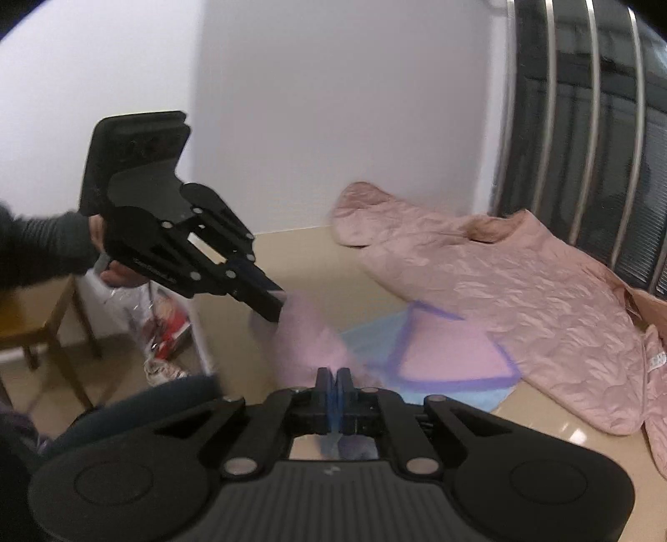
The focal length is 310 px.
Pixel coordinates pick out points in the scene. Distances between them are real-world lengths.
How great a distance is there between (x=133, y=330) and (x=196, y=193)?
3.666 ft

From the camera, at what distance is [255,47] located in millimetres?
421

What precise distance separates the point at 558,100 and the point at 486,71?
28.7cm

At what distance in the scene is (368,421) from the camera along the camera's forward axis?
0.302 ft

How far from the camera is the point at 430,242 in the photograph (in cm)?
58.2

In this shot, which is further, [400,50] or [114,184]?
[400,50]

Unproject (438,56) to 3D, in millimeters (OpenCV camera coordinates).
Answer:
(286, -667, 614)

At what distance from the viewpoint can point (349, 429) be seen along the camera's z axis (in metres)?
0.094

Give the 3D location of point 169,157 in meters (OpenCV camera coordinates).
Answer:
(-0.116, -0.102, 0.179)

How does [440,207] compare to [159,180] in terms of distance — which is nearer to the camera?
[159,180]

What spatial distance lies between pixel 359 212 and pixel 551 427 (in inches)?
23.94

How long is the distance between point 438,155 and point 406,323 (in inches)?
25.55

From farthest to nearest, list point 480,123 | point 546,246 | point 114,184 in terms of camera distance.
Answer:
point 480,123
point 546,246
point 114,184

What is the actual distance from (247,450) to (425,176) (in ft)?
2.878

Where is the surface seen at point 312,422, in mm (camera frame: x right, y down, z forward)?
(-7, 38, 92)

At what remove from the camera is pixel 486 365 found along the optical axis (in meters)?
0.300

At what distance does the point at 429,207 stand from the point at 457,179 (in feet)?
0.504

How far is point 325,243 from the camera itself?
23.49 inches

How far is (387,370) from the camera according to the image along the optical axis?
0.951 feet

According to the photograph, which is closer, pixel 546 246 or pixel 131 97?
pixel 131 97

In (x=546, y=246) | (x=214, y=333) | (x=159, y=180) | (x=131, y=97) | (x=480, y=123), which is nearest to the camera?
(x=159, y=180)

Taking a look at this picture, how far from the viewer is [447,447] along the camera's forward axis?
0.224ft

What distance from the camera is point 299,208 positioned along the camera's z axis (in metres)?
0.651
